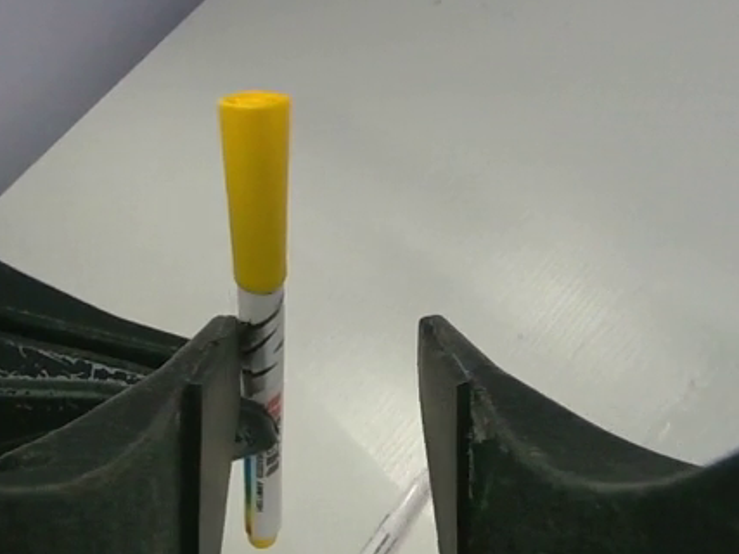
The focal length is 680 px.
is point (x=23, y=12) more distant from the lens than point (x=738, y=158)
Yes
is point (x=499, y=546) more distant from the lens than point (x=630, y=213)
No
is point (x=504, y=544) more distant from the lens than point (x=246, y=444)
No
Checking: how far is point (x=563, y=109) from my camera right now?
Approx. 0.423m
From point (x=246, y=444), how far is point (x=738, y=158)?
Approx. 0.323m
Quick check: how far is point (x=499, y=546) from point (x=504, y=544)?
Approx. 0.003m
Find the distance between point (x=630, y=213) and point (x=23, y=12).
Approx. 0.521m
